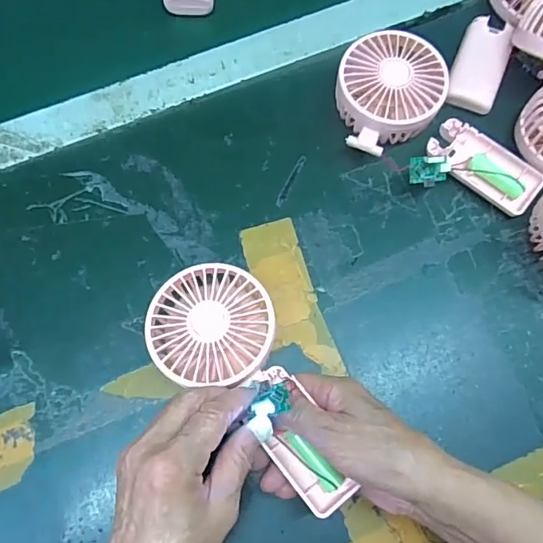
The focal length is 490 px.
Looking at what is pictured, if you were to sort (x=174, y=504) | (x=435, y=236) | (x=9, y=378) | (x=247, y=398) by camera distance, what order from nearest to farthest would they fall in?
(x=174, y=504) < (x=247, y=398) < (x=9, y=378) < (x=435, y=236)

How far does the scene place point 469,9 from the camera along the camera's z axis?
467mm

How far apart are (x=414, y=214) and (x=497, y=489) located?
216mm

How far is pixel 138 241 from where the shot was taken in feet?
1.284

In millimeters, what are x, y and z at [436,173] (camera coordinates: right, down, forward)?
(130, -77, 387)

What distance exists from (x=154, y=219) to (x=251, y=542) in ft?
0.827

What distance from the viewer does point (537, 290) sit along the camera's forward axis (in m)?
0.388

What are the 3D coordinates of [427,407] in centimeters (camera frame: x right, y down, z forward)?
(11.5, 10.1, 35.8)

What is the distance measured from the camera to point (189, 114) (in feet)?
1.393

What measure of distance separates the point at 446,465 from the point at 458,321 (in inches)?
5.31

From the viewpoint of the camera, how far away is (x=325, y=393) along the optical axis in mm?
316

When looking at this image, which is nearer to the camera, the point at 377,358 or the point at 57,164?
the point at 377,358

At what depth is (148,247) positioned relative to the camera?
15.36 inches

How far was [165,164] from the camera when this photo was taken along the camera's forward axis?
41.2 cm

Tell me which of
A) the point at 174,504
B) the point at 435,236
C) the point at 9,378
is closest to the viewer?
the point at 174,504

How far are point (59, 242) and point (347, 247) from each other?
0.232 metres

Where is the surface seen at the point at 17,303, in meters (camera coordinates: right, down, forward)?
(-0.197, 0.024, 0.375)

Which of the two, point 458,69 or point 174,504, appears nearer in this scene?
point 174,504

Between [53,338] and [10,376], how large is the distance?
40 millimetres

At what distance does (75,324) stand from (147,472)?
16.4cm

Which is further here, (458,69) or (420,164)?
(458,69)

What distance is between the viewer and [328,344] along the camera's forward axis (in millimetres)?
370

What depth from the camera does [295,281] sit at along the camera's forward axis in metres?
0.385
